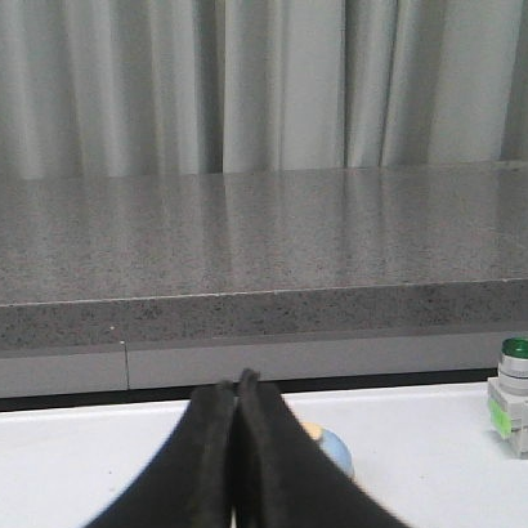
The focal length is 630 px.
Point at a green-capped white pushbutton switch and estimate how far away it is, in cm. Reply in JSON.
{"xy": [519, 402], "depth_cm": 43.4}
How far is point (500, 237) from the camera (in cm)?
64.5
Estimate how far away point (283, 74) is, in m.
1.10
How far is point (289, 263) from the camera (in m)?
0.58
